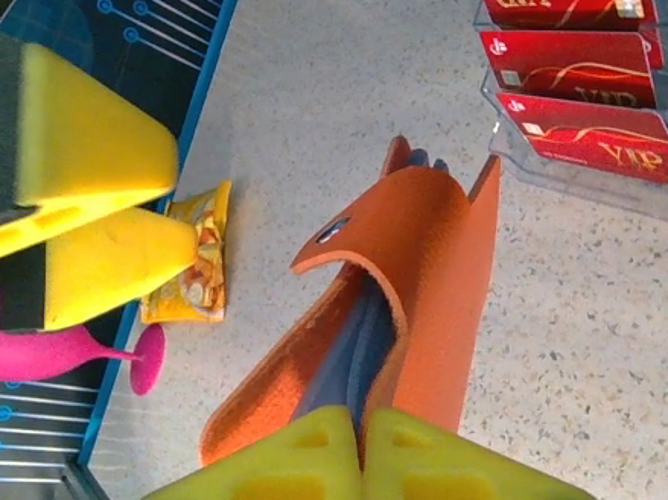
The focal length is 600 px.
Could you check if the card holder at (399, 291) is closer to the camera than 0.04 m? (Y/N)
N

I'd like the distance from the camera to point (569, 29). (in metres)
roughly 0.251 m

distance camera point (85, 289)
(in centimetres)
roughly 22.7 cm

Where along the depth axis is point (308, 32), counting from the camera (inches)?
roughly 22.2 in

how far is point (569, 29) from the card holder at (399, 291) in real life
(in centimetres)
roughly 20.0 cm

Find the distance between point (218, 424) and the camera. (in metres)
roughly 0.111 m

